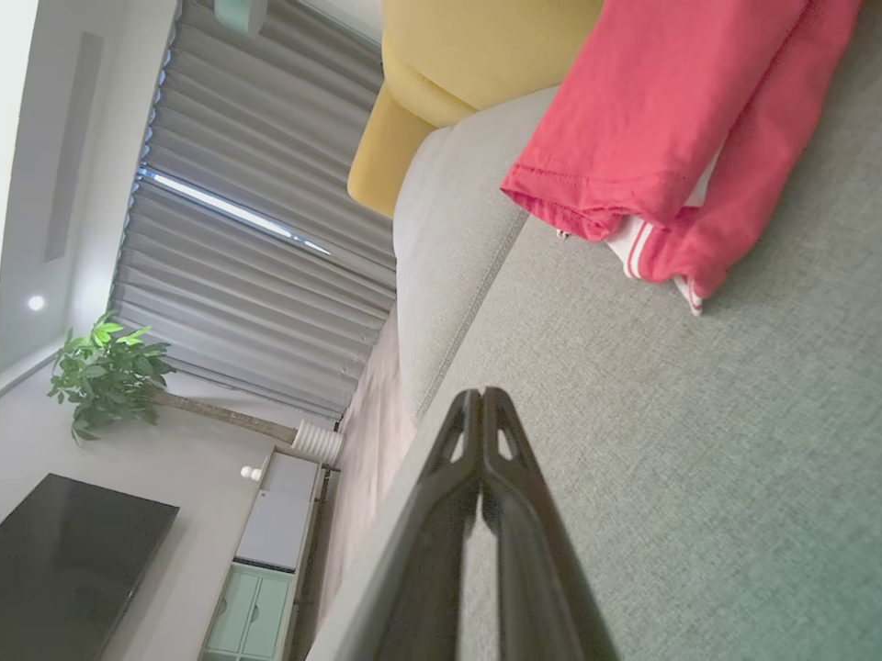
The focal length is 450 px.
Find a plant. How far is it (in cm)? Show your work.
Location: (107, 373)
Endpoints: (94, 323), (122, 419)
Span in the image = sqrt((122 - 94)**2 + (419 - 323)**2) = 100 px
Real span ~ 65.9 cm
Distance from the camera = focal length * real span / span in the image = 450 * 65.9 / 100 = 296.6 cm
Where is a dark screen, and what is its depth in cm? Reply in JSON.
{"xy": [45, 561], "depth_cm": 204.0}
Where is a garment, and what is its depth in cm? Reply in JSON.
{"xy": [678, 138], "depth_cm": 16.1}
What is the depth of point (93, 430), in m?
2.871
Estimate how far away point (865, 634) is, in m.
0.101
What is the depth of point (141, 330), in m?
3.163
